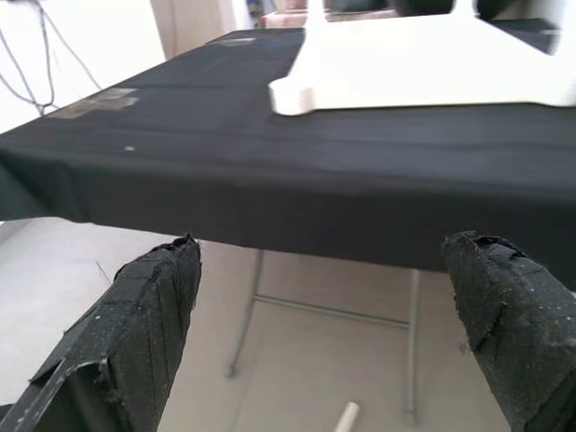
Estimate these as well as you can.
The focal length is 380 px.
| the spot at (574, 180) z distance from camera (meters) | 0.33 |
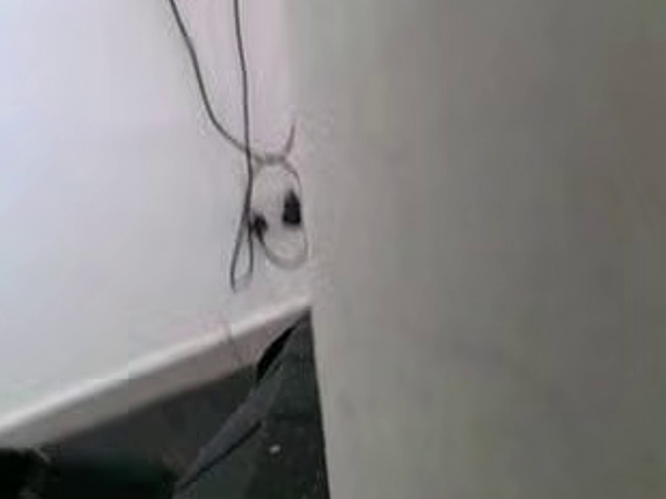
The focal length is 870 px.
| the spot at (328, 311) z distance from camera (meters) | 0.06 |
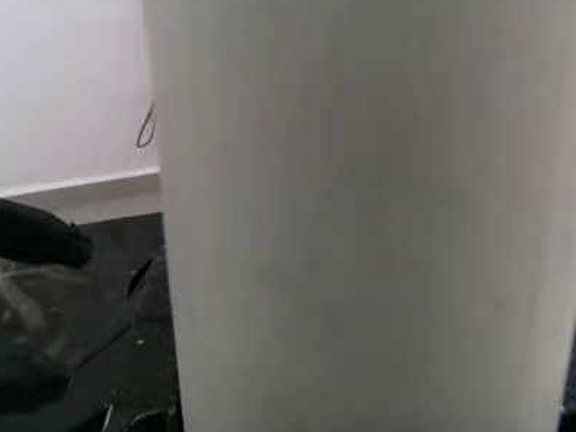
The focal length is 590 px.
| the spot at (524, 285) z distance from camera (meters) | 0.05 |
